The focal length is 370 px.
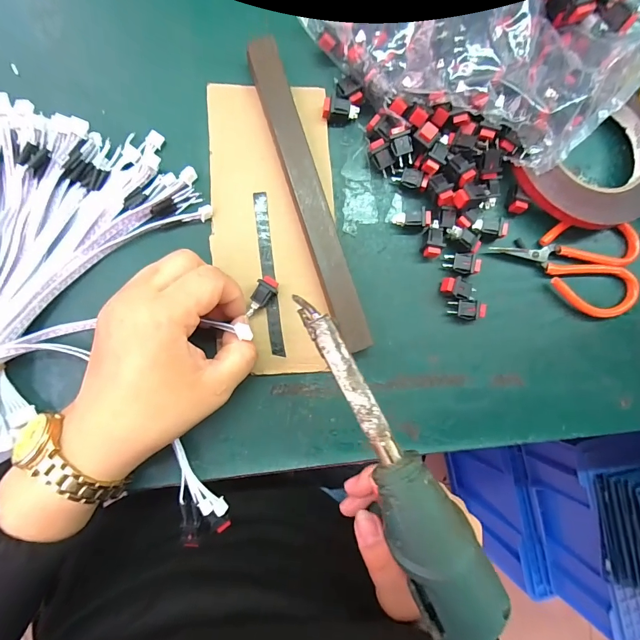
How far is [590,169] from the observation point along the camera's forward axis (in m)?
0.292

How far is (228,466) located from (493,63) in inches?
12.16

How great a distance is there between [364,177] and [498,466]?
0.781 meters

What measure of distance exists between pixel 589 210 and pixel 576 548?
0.725 m

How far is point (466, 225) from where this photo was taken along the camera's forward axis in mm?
262

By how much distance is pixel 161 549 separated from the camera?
28.4 centimetres

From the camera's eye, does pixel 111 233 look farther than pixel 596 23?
No

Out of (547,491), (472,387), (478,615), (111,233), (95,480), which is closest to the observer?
(478,615)

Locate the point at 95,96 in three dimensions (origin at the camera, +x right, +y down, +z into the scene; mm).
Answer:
(-153, -153, 254)

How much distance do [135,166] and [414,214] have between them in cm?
18.5

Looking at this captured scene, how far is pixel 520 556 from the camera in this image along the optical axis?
31.46 inches

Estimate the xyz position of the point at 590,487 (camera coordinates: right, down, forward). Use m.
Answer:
(0.448, 0.277, 0.616)

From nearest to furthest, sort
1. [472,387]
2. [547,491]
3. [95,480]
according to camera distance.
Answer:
[95,480] < [472,387] < [547,491]

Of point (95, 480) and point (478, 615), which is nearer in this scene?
point (478, 615)

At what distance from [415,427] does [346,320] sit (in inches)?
3.61

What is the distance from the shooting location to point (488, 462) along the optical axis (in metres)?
0.854

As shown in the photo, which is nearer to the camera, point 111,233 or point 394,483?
point 394,483

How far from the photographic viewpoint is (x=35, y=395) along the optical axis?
0.766ft

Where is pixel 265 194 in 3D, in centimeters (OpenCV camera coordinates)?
(-3.8, -8.6, 25.5)

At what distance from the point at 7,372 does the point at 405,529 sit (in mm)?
246

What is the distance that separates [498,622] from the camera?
16.9 cm

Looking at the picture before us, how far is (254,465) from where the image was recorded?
24.8 centimetres

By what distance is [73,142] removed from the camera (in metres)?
0.223
